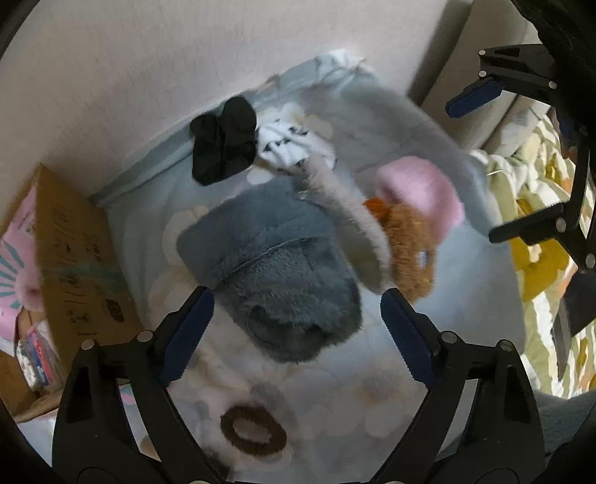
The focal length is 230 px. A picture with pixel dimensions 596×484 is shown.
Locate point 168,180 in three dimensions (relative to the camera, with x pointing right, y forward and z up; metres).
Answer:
(-0.136, 0.210, 0.067)

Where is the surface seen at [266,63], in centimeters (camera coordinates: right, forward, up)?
(-3.1, 17.4, 18.0)

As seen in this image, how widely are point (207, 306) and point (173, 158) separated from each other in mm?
182

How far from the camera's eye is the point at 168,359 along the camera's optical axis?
0.205 ft

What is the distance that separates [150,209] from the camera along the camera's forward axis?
0.678ft

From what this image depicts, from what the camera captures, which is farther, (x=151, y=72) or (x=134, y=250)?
(x=134, y=250)

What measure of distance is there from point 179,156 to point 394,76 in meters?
0.350

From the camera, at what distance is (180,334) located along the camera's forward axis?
0.074 meters

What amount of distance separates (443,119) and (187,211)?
494 millimetres

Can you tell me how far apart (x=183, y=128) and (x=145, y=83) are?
0.222 ft

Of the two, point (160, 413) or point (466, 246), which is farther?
point (466, 246)

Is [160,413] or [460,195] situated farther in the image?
[460,195]

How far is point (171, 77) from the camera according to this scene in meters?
0.134

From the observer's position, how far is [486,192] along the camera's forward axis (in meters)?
0.191

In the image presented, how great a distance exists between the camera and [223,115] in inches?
7.68

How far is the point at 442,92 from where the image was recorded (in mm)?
314

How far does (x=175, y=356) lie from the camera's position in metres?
0.067
